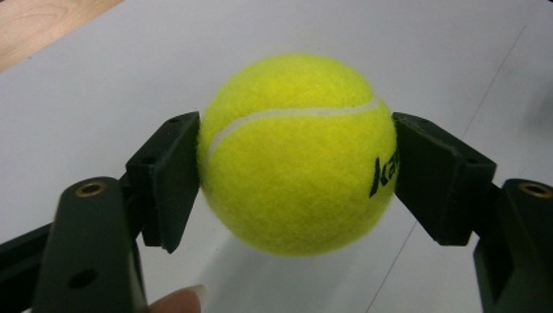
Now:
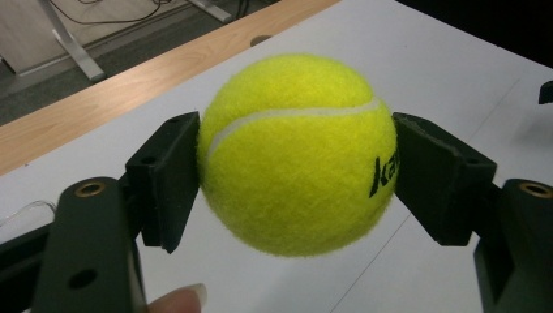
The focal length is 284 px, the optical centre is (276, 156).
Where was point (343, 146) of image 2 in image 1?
moved
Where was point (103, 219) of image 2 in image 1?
on the gripper
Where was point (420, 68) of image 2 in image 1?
[395, 18]
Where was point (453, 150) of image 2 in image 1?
on the gripper
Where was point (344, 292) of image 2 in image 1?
out of view
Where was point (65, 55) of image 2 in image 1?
out of view
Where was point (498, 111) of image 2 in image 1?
[501, 80]
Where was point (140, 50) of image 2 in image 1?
out of view
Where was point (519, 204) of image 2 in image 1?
on the gripper
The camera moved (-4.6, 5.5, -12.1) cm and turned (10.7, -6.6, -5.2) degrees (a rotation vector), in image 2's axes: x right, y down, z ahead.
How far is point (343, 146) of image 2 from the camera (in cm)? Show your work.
Same point in image 1: it moved, so can't triangulate
Depth: about 6.1 cm
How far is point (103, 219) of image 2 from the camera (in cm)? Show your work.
Same point in image 1: it moves with the camera, so can't triangulate
Depth: about 6.3 cm
